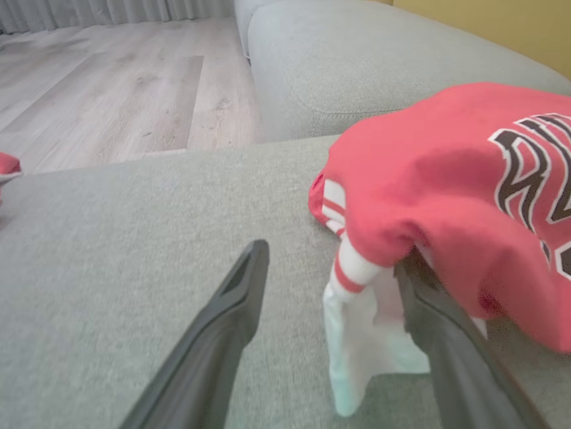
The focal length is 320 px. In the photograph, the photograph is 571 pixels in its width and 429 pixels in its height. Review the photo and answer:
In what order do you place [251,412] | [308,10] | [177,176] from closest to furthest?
[251,412] → [177,176] → [308,10]

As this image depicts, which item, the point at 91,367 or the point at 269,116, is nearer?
the point at 91,367

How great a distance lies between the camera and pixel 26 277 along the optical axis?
199 mm

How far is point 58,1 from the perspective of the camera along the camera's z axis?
117.06 inches

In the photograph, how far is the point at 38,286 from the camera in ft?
0.627

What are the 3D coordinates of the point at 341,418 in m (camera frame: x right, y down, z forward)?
(0.021, 0.078, 0.118)

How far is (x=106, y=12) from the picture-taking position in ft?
10.044

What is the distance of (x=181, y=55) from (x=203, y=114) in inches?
39.69

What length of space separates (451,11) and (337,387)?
46.25 inches

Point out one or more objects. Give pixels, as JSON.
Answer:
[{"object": "garment", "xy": [533, 221]}]

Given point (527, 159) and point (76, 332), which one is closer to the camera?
point (527, 159)

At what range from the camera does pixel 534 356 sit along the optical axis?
123 millimetres

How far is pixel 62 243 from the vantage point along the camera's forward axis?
0.220 meters

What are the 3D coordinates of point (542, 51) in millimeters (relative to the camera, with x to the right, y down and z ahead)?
(558, -360, 627)

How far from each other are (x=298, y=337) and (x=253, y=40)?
1145 millimetres

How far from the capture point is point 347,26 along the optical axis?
0.774 meters

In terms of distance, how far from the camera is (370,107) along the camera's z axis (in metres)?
0.471

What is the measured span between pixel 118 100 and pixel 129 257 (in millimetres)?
1564
